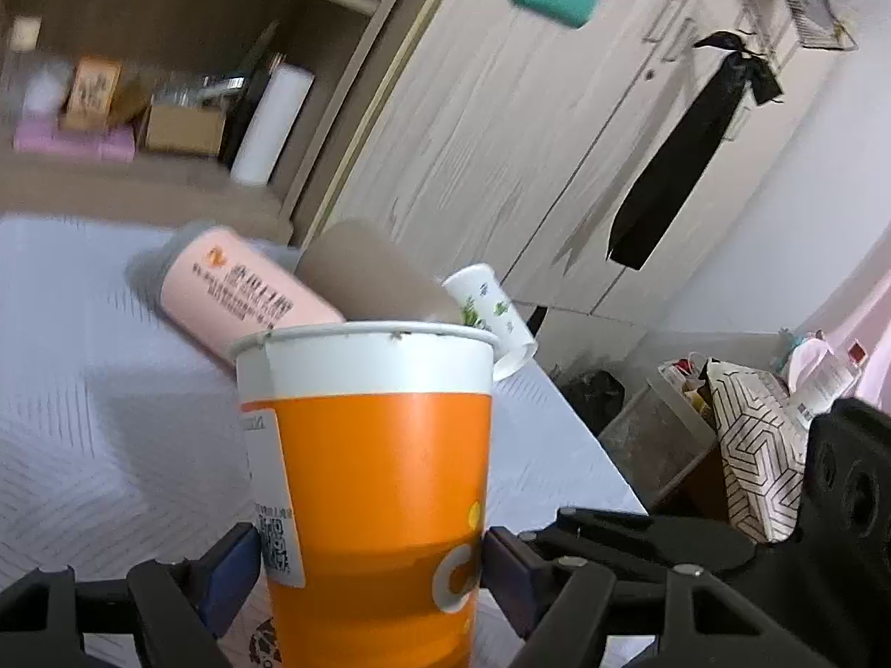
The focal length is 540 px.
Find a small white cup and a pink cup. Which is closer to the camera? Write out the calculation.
Small white cup: at (493, 313), depth ~ 42.4 cm
Pink cup: at (239, 295), depth ~ 27.9 cm
Compare the depths: 27.9 < 42.4
Answer: pink cup
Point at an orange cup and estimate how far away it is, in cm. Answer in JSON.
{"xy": [375, 485], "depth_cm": 11.5}
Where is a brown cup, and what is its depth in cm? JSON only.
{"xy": [368, 270], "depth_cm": 34.3}
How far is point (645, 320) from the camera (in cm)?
134.2
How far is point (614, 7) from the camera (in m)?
0.552
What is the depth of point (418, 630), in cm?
12.4
